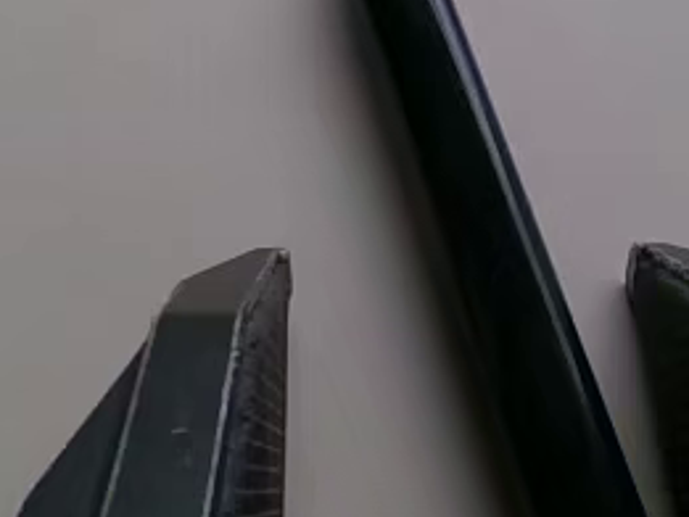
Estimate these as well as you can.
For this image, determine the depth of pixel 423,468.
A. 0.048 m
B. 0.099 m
B
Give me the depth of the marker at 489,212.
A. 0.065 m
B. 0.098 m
B
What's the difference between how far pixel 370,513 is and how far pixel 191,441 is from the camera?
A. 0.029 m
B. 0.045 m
A
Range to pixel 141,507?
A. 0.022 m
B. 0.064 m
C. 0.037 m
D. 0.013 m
B
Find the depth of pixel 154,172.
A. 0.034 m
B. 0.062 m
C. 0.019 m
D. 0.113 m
D
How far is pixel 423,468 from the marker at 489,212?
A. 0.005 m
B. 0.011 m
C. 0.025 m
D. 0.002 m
C
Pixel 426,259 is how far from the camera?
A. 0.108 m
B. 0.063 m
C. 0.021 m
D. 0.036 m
A
